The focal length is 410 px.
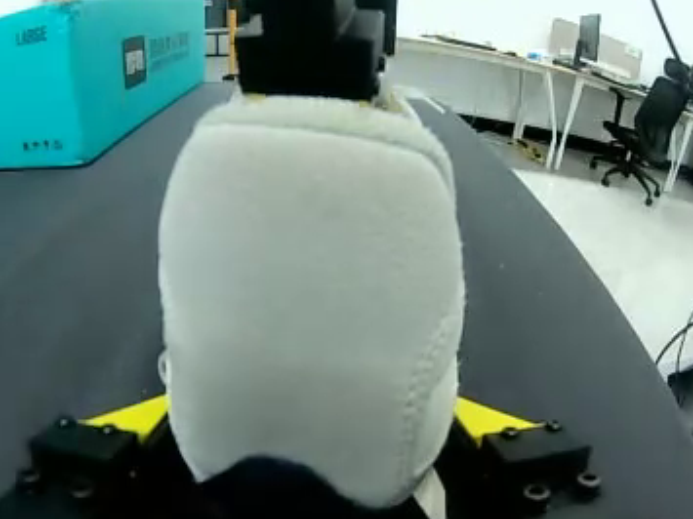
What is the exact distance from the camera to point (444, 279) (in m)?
0.062

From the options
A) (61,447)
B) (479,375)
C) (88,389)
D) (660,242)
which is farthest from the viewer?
(660,242)

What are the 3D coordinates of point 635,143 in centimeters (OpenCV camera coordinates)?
(211.5, -81.5, 235.3)

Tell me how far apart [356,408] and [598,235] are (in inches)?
89.37

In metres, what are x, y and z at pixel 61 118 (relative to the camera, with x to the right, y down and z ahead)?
(-0.249, -0.126, 0.283)

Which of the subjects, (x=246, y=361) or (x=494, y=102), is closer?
(x=246, y=361)

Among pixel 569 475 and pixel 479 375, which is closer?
pixel 569 475

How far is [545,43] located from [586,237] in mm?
1853

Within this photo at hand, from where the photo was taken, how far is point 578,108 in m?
2.890

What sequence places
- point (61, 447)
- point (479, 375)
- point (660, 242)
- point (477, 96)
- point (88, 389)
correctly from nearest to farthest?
point (61, 447)
point (88, 389)
point (479, 375)
point (660, 242)
point (477, 96)

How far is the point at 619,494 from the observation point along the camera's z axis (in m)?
0.120

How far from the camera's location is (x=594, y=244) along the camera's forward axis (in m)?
1.791

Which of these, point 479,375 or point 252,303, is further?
point 479,375

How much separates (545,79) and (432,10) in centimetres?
96.0

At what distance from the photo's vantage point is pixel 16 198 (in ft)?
0.858

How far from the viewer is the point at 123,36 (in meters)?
0.333

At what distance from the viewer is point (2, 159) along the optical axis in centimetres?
29.6

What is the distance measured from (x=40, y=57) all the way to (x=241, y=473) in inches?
14.47

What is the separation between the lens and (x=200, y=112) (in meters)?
0.469

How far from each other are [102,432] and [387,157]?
0.076m

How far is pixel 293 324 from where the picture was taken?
0.196ft

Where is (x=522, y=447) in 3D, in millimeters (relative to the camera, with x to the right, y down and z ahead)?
(36, 37, 71)

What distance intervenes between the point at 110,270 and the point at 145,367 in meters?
0.078
